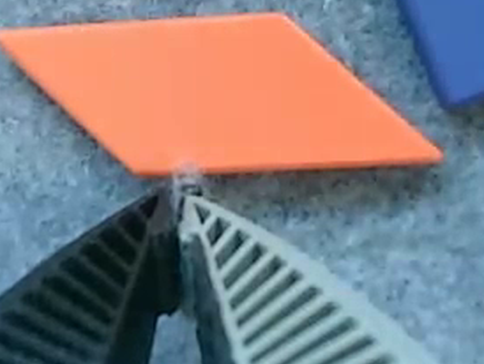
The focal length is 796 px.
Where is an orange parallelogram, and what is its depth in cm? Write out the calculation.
Pixel: (216, 91)
Endpoints: (213, 16), (220, 173)
Apparent span = sqrt((220 - 213)**2 + (173 - 16)**2) = 157 px
True span ~ 2.5 cm
Depth = focal length * true span / apparent span = 796 * 2.5 / 157 = 12.7 cm
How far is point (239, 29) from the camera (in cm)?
12.6
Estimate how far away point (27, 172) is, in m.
0.137
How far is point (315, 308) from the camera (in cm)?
9.5
